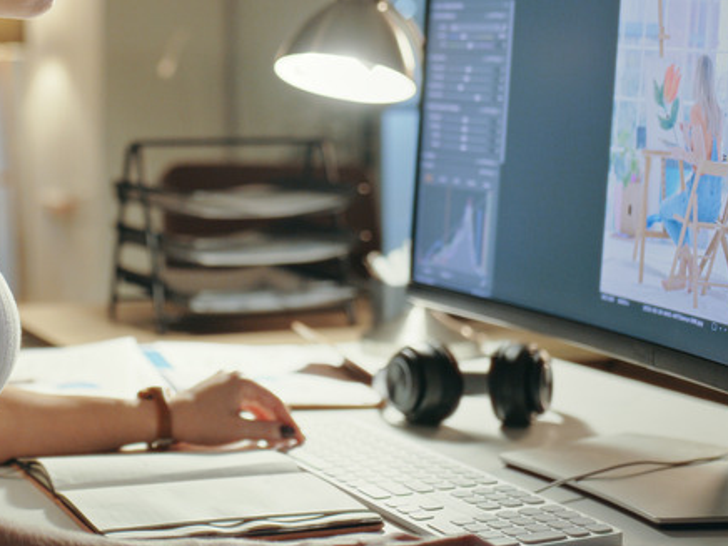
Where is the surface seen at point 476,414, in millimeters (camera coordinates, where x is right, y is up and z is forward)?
(117, -149, 1312)

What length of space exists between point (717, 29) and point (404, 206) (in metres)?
2.48

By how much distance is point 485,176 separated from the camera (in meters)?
1.25

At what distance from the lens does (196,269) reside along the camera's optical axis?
2237 mm

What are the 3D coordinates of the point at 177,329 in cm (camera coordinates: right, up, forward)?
(-30, -9, 196)

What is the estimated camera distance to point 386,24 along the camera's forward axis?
1.40m

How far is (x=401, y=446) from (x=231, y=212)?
941 mm

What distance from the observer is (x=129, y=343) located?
1.56 metres

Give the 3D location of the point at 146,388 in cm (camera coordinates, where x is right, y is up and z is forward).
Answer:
(-22, -12, 123)

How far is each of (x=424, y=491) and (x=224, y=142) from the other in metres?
1.60

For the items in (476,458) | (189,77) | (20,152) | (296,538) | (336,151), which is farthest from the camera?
(20,152)

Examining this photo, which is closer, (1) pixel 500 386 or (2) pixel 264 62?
(1) pixel 500 386

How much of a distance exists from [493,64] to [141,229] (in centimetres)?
100

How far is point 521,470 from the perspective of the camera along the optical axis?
111 centimetres

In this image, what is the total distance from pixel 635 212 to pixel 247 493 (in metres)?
0.40

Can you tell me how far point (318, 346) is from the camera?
67.9 inches

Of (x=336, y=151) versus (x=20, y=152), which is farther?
(x=20, y=152)

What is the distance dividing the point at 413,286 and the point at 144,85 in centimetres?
324

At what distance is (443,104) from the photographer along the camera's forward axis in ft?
4.28

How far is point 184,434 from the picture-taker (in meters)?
1.18

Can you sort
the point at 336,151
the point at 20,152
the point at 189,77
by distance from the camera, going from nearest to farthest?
the point at 336,151
the point at 189,77
the point at 20,152

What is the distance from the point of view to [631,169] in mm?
1066
